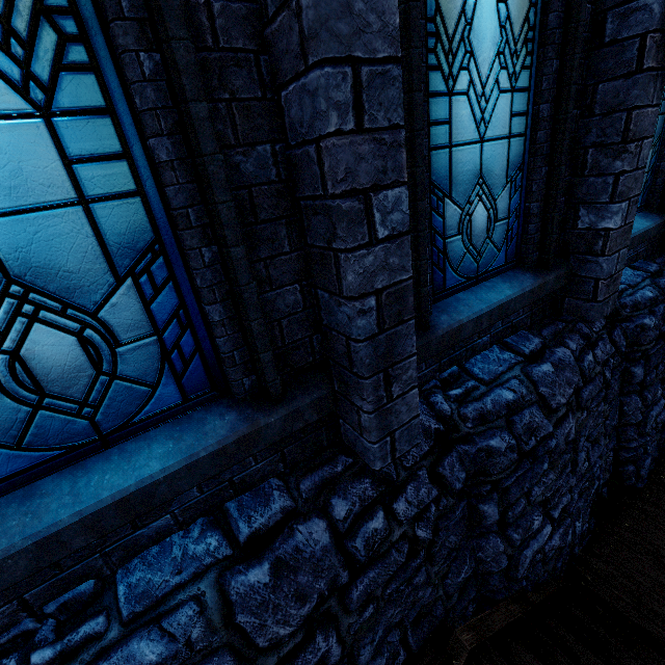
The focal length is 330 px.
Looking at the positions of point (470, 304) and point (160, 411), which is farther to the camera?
point (470, 304)

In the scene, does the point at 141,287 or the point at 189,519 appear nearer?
the point at 141,287

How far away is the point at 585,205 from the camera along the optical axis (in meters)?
3.23

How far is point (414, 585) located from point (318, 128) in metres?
3.12

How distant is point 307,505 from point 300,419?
0.61 meters

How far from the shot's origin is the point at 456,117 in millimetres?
2348

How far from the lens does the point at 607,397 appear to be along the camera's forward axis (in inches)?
156

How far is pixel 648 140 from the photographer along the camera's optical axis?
9.69 ft

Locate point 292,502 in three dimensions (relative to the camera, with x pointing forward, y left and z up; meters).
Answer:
(2.18, 0.26, -1.11)

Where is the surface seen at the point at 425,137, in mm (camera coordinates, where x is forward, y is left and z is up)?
(2154, -603, 1262)

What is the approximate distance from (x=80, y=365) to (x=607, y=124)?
4.29 meters

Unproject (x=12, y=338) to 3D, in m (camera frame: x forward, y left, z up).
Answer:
(1.40, 1.34, -0.02)

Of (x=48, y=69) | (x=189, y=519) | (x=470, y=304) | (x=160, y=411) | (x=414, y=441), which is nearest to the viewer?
(x=48, y=69)

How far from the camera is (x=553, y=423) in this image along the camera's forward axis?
316 cm

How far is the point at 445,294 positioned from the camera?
2.83 metres

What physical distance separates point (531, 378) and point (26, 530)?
12.0 ft

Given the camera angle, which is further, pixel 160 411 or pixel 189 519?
pixel 189 519

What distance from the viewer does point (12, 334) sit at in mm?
1395

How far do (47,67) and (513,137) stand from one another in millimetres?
3020

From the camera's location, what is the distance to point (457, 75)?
225cm

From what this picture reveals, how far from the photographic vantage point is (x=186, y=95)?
1.33 metres

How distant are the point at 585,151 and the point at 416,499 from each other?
3442 mm

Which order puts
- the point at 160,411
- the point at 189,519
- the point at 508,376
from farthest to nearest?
the point at 508,376, the point at 189,519, the point at 160,411
